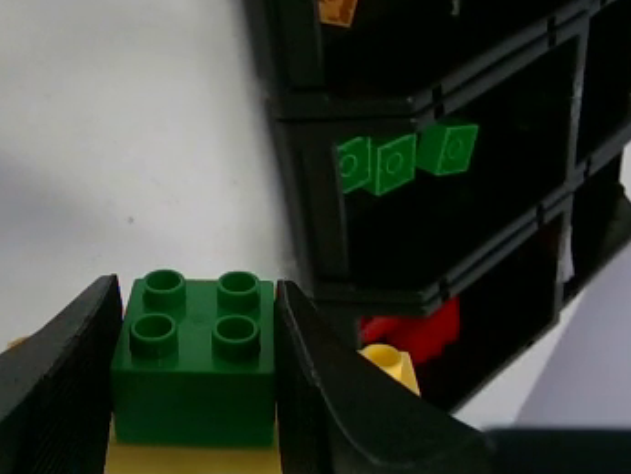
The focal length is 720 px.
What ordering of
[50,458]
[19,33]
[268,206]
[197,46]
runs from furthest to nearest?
1. [268,206]
2. [197,46]
3. [19,33]
4. [50,458]

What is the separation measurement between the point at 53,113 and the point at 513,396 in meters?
0.631

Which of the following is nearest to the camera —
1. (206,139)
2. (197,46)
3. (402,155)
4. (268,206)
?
(197,46)

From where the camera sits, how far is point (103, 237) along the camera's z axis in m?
0.333

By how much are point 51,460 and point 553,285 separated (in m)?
0.481

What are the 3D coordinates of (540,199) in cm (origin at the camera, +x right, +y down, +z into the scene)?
(13.6, -2.3, 45.6)

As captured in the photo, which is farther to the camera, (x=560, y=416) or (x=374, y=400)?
(x=560, y=416)

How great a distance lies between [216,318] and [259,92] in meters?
0.241

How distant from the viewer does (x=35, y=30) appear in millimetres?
269

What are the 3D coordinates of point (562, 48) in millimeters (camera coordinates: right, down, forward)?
(137, -106, 415)

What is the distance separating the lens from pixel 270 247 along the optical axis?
16.60 inches

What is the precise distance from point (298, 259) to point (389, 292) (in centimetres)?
5.5

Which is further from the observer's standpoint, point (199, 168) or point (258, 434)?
point (199, 168)

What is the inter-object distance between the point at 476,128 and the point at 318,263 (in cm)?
14.5

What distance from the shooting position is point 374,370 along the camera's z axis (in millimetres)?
97

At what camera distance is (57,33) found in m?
0.277

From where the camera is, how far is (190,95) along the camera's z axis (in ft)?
1.106

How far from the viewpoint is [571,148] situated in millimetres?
454

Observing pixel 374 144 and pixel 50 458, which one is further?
pixel 374 144

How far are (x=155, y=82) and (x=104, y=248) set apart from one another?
8.3cm

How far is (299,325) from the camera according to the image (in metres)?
0.115

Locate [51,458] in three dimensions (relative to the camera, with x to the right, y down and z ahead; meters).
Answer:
(-0.032, 0.027, 0.083)

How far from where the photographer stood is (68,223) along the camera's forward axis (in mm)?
316
